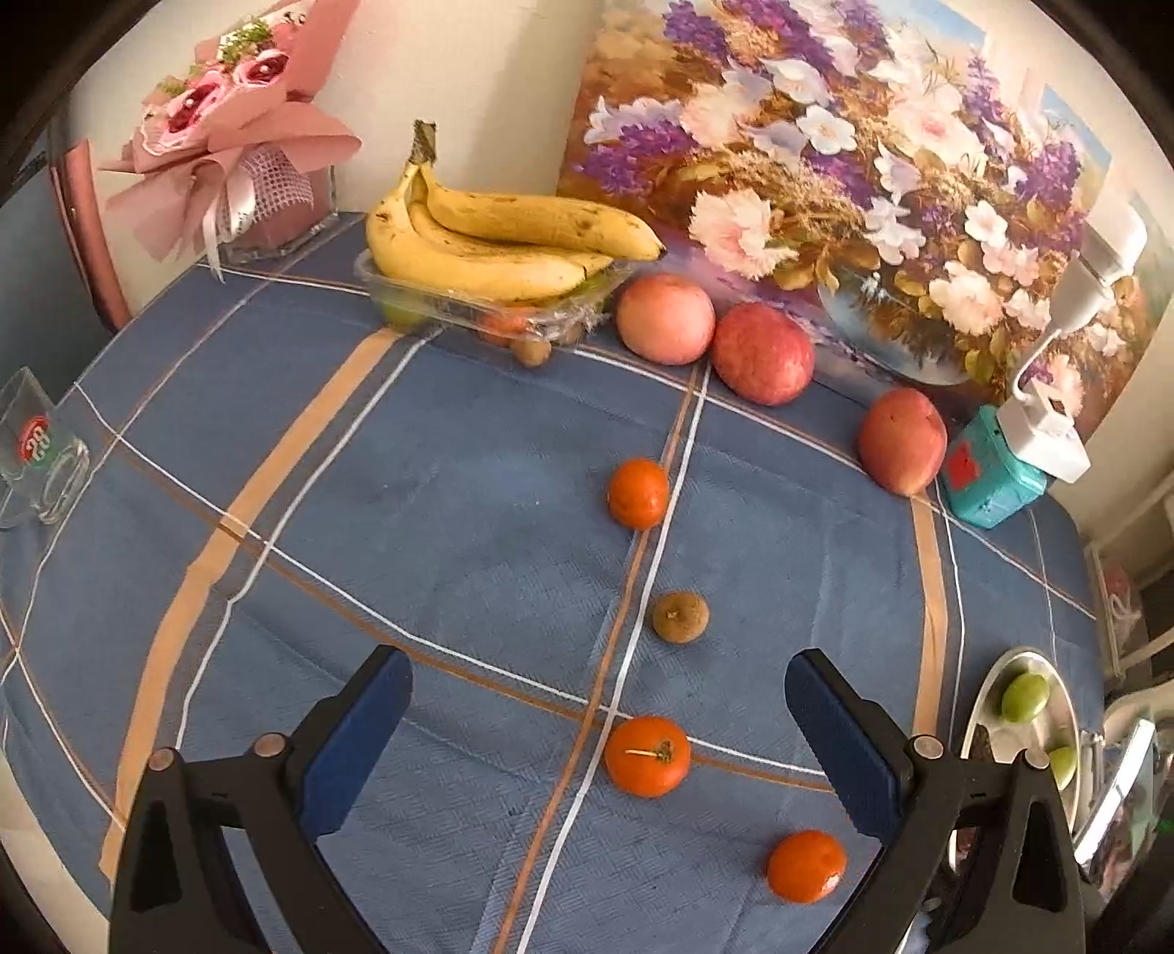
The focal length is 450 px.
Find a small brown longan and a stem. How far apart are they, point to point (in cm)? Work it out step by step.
Small brown longan: pixel (681, 617), depth ≈ 20.4 cm
Stem: pixel (667, 752), depth ≈ 16.3 cm
Gap across the image ≈ 4.9 cm
Depth gap = 20.4 - 16.3 = 4.1 cm
Total distance = sqrt(gap across the image^2 + depth gap^2) = sqrt(4.9^2 + 4.1^2) = 6.4 cm
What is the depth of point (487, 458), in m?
0.251
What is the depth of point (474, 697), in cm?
18.7
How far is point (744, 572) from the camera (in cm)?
24.0
